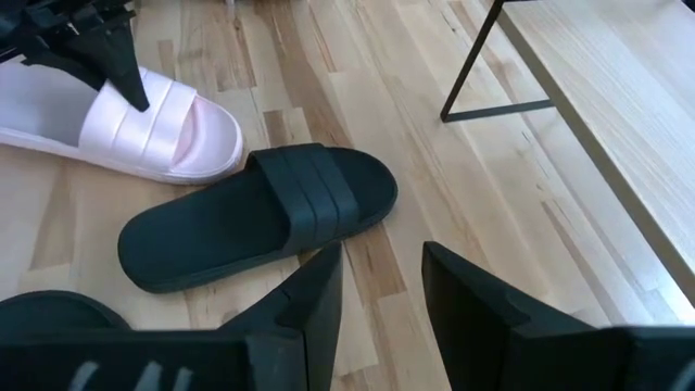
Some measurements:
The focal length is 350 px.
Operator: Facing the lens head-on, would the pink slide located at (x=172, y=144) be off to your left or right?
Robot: Right
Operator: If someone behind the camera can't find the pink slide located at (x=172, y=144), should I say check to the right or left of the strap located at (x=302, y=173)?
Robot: Left
